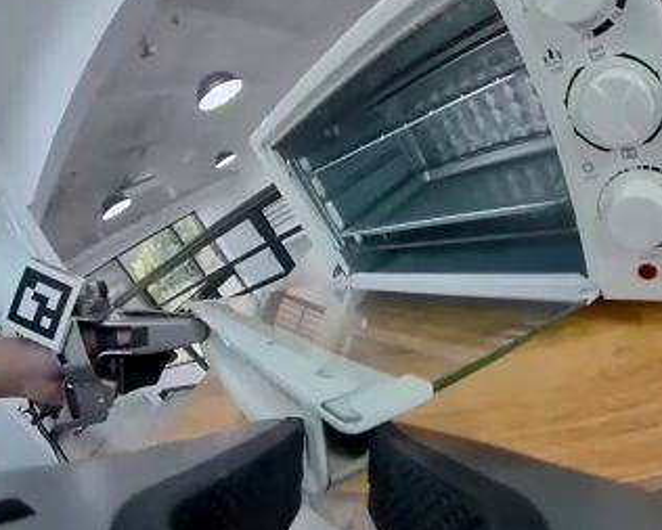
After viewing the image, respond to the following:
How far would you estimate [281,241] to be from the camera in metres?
1.567

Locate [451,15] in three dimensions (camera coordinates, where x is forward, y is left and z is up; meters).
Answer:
(0.169, -0.079, 0.167)

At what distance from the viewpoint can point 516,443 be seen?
16.1cm

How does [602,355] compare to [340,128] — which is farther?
[340,128]

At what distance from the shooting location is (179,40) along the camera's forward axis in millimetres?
3222

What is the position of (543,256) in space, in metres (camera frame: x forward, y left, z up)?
(0.245, -0.188, 0.007)

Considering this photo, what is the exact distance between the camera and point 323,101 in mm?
287

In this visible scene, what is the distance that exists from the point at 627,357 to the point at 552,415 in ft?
0.223

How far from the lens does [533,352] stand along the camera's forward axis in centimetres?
21.0

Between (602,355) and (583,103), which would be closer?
(583,103)

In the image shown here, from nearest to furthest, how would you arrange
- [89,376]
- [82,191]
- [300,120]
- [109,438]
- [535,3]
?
[535,3], [89,376], [300,120], [109,438], [82,191]

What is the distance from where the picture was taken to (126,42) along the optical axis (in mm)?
1405

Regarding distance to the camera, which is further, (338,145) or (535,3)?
(338,145)

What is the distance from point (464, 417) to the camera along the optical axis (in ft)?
0.658

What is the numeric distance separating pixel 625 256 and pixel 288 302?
21.27 inches

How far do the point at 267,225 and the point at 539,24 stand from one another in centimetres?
148.3

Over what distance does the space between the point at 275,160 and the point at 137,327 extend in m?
0.263

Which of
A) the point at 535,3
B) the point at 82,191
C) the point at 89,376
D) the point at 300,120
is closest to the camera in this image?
the point at 535,3

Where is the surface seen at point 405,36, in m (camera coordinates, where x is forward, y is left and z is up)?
(0.190, -0.051, 0.162)

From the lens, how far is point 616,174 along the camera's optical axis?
0.135 meters

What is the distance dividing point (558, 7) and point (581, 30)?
0.017 meters

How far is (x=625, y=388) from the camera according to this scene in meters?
0.142

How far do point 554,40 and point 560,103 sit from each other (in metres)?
0.035
